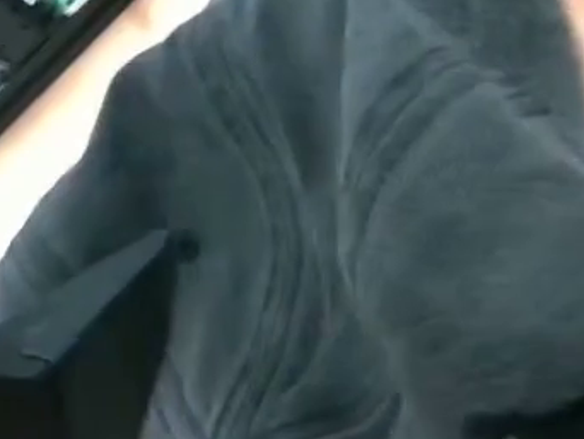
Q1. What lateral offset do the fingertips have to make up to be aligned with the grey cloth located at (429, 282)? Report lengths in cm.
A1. right: 1.4cm

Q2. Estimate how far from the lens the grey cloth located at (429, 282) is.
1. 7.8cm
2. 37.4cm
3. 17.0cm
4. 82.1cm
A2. 1

